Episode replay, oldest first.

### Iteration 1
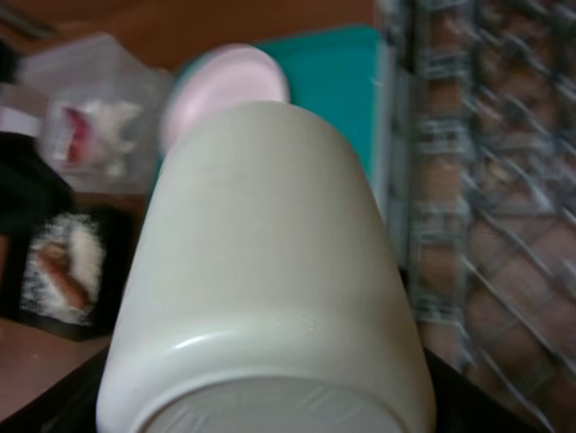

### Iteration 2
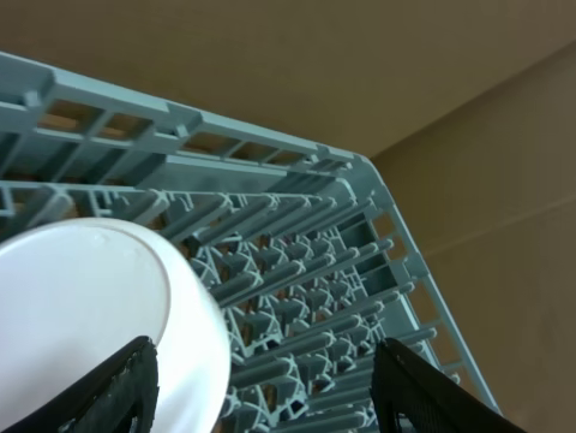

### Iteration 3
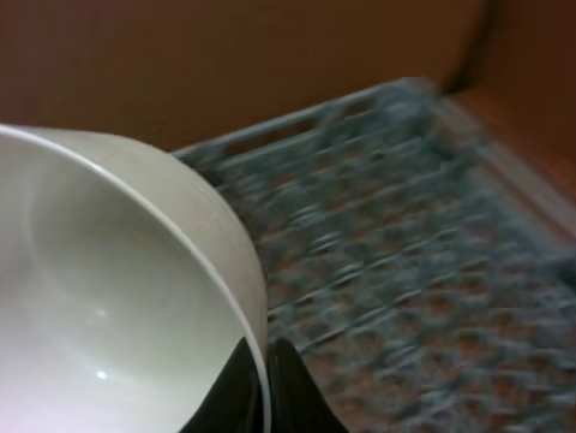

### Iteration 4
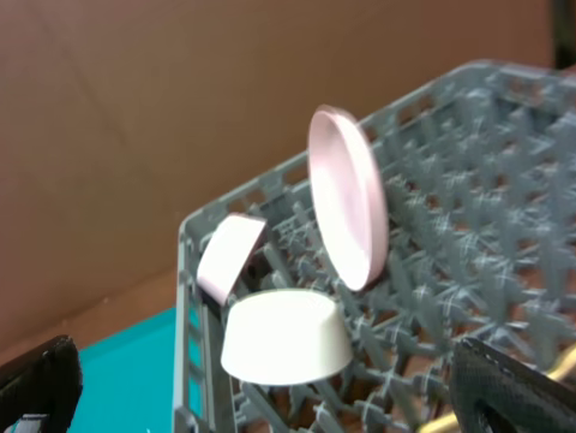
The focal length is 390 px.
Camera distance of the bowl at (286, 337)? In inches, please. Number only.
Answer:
12.6
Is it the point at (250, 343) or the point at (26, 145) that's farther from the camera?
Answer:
point at (26, 145)
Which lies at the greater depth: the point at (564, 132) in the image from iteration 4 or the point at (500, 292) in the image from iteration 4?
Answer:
point at (564, 132) in the image from iteration 4
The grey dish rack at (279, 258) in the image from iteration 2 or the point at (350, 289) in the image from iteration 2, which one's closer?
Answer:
grey dish rack at (279, 258) in the image from iteration 2
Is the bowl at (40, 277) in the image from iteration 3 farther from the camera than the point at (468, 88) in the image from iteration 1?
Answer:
no
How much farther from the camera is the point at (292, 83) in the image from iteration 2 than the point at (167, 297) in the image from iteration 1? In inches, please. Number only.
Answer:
12.9
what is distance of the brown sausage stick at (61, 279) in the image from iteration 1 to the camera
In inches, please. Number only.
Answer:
22.2
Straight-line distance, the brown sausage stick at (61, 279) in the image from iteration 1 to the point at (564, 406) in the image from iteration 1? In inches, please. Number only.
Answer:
23.8
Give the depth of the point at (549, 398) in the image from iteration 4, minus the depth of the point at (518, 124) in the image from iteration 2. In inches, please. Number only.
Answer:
-21.3
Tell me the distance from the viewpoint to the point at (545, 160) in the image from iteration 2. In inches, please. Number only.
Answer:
23.2
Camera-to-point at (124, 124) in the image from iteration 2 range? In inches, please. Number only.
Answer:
9.7
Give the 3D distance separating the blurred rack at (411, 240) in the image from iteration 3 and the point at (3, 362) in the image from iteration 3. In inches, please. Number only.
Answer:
18.5
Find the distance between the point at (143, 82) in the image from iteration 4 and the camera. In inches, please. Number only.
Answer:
21.6
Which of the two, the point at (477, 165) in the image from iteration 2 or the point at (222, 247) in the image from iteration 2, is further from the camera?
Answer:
point at (477, 165) in the image from iteration 2
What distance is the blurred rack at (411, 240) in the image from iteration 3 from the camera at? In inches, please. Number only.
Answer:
20.4
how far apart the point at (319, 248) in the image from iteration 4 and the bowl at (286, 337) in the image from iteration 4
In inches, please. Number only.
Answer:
8.1
